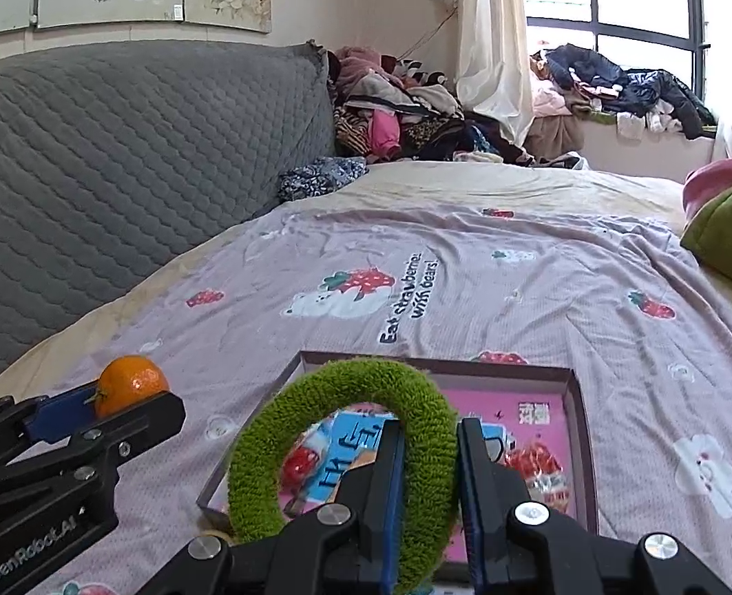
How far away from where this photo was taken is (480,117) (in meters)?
2.09

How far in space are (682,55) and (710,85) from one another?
0.35m

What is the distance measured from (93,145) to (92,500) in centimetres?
92.2

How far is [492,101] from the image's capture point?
83.42 inches

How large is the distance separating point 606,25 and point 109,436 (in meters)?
3.67

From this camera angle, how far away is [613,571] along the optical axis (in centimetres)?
5.3

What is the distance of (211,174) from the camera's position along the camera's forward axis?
1104 mm

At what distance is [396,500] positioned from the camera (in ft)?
0.26

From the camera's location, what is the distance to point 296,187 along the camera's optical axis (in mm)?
1361

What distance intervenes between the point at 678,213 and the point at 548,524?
4.044ft

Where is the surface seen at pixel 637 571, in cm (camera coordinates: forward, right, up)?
(5.1, 4.6, -4.8)

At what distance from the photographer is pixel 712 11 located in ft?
5.84

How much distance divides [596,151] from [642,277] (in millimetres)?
2250

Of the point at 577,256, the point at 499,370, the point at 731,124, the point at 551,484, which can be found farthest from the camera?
the point at 731,124

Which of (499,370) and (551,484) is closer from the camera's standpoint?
(551,484)

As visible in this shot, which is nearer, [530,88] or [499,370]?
[499,370]

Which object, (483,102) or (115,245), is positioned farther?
(483,102)

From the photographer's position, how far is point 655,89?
205.4 centimetres

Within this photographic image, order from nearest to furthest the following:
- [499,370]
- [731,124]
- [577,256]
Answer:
[499,370]
[577,256]
[731,124]

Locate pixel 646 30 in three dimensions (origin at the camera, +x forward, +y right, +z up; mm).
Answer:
(2267, 2051, 2165)

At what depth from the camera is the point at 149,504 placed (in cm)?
31.9

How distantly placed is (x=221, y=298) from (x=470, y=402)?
459mm

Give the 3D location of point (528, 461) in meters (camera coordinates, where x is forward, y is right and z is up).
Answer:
(0.265, 0.112, -0.116)
